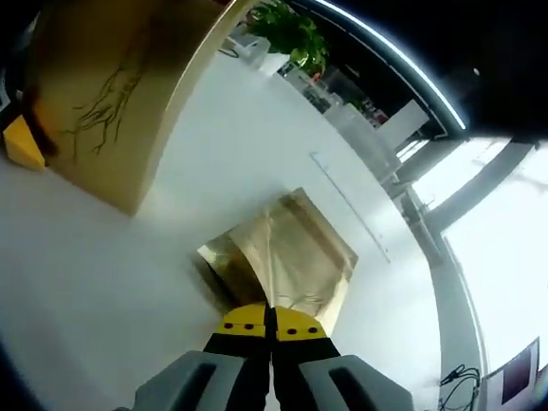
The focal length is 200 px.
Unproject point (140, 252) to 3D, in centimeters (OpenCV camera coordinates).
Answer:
(-8.2, 2.9, 10.2)

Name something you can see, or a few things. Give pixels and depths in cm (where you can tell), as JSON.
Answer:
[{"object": "box", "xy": [108, 88]}, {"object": "gold mask pack", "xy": [283, 254], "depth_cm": 16.4}]

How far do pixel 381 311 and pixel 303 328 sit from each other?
0.787ft

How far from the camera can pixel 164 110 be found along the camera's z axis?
6.5cm

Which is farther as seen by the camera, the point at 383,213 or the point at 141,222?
the point at 383,213

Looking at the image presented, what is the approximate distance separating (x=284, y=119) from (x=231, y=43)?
0.576 meters

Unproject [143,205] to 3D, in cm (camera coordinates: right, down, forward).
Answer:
(-9.1, 0.0, 12.0)

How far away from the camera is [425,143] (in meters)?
3.666

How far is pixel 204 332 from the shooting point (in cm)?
9.8

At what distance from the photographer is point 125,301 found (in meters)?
0.079

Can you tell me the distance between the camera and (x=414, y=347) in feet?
0.802

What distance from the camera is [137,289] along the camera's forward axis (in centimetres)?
8.8

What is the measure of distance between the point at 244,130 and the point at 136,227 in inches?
8.47

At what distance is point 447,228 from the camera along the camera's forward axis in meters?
1.441

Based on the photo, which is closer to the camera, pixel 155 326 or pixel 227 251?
pixel 155 326

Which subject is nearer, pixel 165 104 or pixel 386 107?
pixel 165 104

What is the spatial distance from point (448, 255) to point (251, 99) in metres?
1.839

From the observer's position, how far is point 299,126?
483 mm
